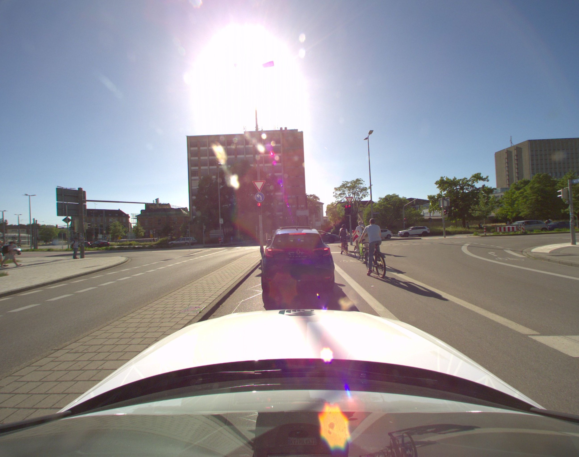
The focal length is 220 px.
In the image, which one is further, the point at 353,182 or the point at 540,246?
the point at 353,182

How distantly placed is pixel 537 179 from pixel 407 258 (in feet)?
199

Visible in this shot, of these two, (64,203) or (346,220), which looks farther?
(346,220)

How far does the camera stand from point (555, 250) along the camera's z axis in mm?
10575

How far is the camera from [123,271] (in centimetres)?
951

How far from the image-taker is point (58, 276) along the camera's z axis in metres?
8.94

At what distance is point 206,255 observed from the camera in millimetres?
15087

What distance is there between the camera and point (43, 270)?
1193 cm

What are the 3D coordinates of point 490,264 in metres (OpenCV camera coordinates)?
(7.56, 1.41, 8.32)

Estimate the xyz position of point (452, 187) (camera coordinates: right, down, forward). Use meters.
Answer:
(34.19, -8.46, 46.74)

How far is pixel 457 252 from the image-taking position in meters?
11.7

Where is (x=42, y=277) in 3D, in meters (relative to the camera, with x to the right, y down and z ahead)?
(-10.55, 2.07, 9.09)

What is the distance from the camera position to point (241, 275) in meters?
6.73

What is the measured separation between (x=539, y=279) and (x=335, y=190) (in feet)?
213

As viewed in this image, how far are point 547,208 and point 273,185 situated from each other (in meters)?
61.4

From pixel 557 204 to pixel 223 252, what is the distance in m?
65.5

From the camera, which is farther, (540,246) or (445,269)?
(540,246)

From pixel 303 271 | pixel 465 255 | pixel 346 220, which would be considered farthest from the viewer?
pixel 346 220

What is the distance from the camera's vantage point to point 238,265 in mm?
8683

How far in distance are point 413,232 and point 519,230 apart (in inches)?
486

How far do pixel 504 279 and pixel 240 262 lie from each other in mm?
8808

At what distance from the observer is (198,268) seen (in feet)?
29.8

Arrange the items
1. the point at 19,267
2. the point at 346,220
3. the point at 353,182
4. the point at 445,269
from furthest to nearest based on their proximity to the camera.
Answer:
the point at 353,182 > the point at 346,220 > the point at 19,267 > the point at 445,269
